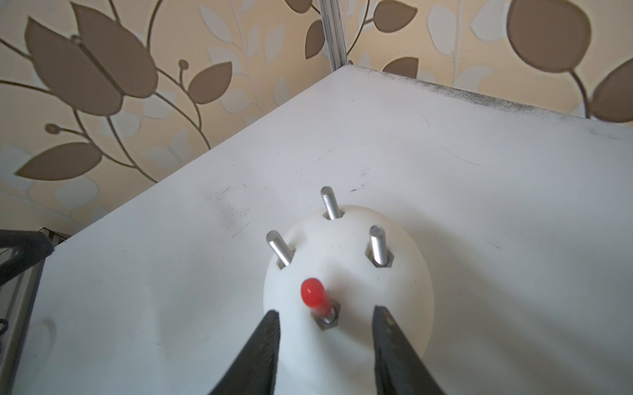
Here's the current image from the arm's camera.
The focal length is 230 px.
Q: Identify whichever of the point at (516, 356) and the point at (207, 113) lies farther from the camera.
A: point at (207, 113)
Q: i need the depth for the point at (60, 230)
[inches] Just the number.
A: 18.5
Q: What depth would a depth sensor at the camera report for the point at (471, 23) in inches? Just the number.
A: 13.0
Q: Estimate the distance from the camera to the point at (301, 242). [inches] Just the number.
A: 5.9
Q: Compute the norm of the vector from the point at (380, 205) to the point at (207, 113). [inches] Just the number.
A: 17.4
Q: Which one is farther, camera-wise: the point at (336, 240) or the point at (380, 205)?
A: point at (380, 205)
